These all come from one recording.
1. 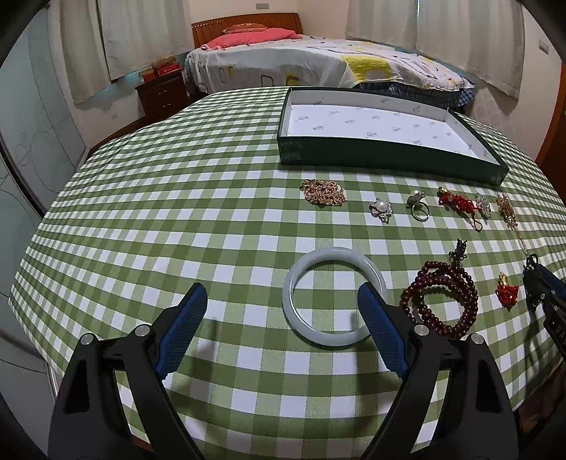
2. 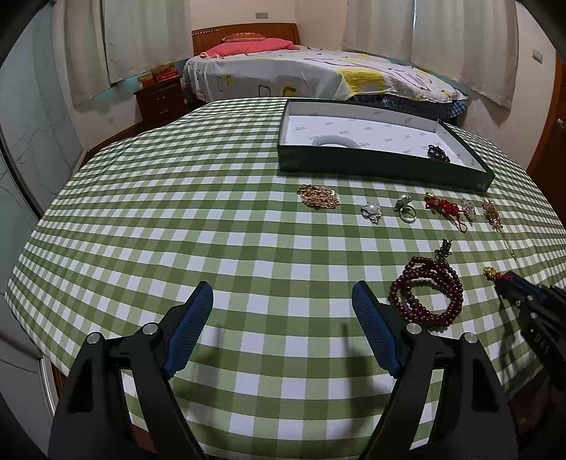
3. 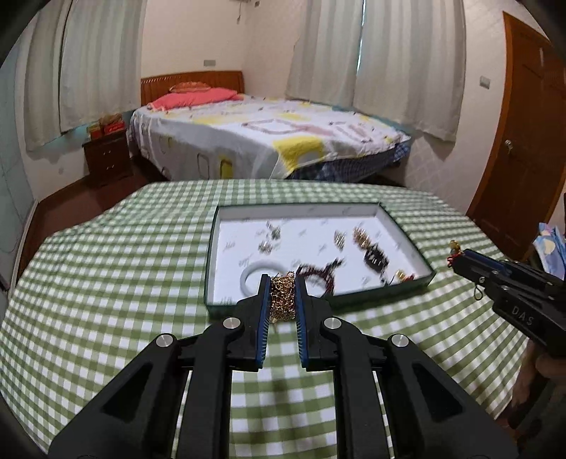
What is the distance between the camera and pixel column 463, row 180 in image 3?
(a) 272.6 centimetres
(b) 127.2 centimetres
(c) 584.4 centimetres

b

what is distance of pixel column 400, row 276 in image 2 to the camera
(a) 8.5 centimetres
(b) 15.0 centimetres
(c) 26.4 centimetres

b

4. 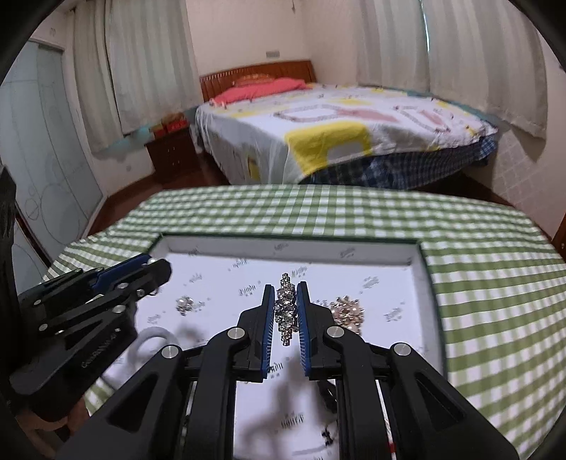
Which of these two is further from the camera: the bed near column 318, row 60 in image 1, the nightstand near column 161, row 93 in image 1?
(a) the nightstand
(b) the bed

a

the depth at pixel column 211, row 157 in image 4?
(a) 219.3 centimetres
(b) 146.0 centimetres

a

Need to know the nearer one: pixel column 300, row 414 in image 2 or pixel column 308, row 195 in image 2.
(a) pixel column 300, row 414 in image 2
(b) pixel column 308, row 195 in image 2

a

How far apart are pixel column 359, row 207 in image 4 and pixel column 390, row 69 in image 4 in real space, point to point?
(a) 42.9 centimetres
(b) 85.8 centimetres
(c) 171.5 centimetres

c

